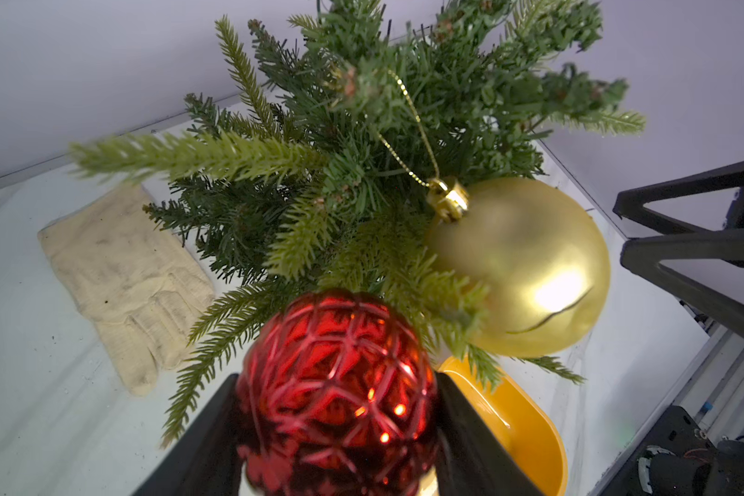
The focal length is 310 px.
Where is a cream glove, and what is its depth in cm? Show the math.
Position in the image: (140, 287)
Endpoints: (88, 207), (183, 359)
Span in the image = √((183 − 88)² + (359 − 207)²) = 179 px
True span ≈ 24.0 cm
Depth = focal length × true span ÷ span in the image = 310 × 24.0 ÷ 179 = 41.6 cm
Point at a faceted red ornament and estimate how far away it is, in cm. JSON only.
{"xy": [337, 389], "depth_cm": 6.8}
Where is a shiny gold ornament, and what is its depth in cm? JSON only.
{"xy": [525, 243], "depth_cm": 9.0}
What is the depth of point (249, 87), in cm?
23.9
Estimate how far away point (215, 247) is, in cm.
20.5
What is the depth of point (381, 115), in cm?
8.4
